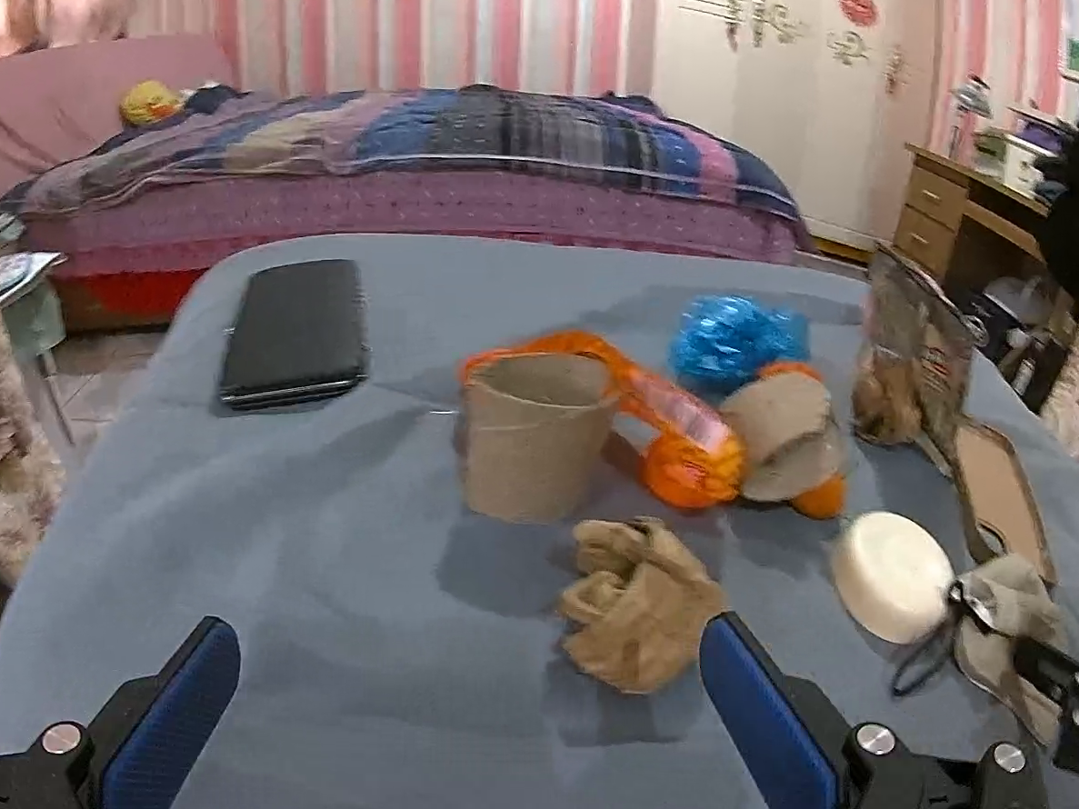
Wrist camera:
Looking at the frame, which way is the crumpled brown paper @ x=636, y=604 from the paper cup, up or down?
down

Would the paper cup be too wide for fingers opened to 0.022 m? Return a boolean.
true

